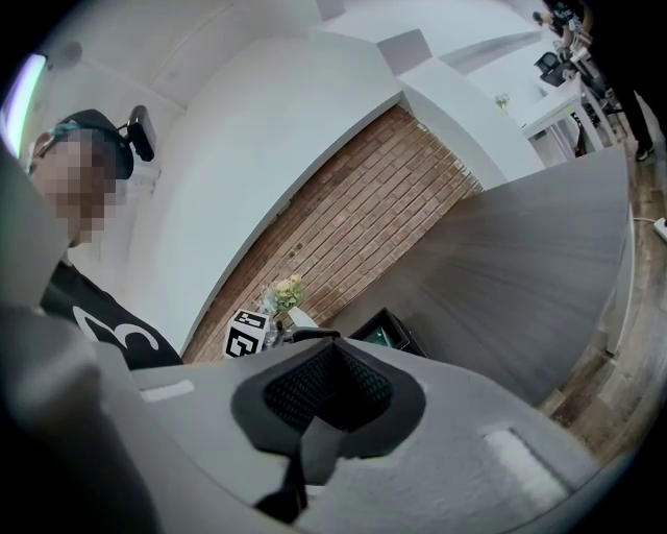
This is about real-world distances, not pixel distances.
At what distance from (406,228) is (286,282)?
66.5 cm

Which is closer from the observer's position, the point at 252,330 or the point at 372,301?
the point at 252,330

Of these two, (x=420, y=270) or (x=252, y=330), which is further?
(x=420, y=270)

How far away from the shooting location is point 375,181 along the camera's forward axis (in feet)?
2.495

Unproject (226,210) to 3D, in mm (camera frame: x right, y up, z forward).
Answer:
(-626, 313, 782)

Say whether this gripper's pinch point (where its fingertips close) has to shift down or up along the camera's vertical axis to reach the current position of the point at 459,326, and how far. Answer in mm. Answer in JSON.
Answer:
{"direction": "down", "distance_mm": 53}

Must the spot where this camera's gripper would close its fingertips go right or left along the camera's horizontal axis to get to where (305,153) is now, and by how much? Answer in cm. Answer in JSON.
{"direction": "left", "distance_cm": 13.4}

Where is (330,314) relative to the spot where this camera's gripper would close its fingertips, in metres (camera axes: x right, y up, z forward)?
(-0.016, -0.249, 0.815)

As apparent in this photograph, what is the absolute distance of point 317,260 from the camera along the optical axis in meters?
0.880

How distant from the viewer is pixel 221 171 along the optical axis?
2.452 ft

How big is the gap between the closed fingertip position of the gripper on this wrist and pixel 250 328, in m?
0.164

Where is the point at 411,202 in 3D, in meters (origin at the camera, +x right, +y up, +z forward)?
(0.398, 0.320, 0.744)

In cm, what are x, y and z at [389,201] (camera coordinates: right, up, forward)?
(28.4, 32.5, 76.5)

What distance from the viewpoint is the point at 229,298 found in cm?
103.7

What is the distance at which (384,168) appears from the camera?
2.425 feet

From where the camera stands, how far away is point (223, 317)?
42.58 inches

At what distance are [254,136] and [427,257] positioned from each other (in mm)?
1065

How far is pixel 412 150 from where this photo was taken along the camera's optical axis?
69.2 centimetres

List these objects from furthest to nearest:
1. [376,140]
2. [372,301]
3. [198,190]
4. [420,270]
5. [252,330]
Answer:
[198,190] > [376,140] > [372,301] > [420,270] > [252,330]

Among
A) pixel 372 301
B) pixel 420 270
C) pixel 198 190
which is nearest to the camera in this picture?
pixel 420 270

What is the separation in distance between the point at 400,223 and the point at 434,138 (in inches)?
21.54

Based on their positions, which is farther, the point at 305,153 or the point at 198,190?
the point at 198,190

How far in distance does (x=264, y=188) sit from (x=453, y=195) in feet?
3.303

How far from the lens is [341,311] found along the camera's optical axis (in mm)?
846

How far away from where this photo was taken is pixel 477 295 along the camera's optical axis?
0.226m

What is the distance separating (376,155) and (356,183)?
0.189 m

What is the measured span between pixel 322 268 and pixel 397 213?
504 millimetres
